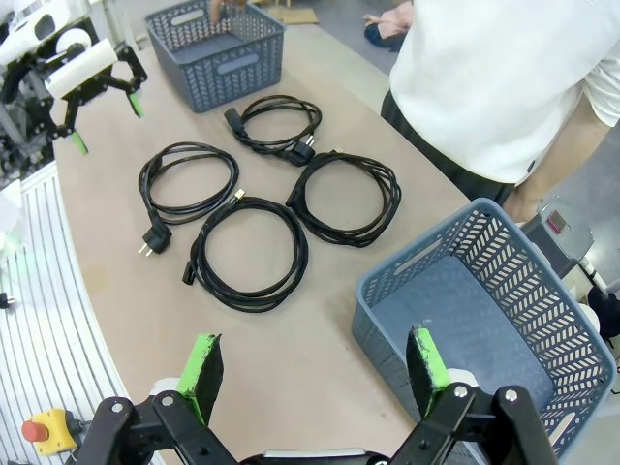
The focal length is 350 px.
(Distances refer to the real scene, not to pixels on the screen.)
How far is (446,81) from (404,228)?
256 millimetres

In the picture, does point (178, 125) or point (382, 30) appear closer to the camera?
point (178, 125)

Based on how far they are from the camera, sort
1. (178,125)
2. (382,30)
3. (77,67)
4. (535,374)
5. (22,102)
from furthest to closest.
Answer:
(382,30) > (22,102) > (178,125) > (535,374) > (77,67)

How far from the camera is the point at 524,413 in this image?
0.08 metres

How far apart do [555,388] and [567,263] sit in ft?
2.89

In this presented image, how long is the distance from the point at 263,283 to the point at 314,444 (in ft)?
0.72

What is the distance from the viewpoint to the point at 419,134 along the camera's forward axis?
0.61 m

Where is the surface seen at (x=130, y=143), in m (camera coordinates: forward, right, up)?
(0.594, -0.345, 0.187)

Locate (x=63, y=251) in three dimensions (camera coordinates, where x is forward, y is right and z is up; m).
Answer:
(0.636, -0.540, -0.021)

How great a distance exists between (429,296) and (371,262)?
0.10m

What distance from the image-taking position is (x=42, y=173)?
0.75 m

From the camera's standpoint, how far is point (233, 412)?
0.39 metres

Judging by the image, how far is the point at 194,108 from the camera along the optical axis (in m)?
0.62

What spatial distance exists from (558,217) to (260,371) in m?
1.28

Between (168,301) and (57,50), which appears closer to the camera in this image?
(57,50)

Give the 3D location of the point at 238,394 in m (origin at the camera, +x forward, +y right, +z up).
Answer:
(0.396, -0.088, -0.188)

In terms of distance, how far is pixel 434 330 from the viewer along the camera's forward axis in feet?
1.45

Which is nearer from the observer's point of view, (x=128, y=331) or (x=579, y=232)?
(x=128, y=331)

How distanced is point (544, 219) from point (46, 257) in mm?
1557

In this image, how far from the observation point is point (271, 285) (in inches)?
18.48

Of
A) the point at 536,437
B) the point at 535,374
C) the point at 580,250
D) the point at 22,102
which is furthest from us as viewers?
the point at 22,102

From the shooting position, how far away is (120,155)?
22.79 inches

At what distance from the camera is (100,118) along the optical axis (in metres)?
0.63
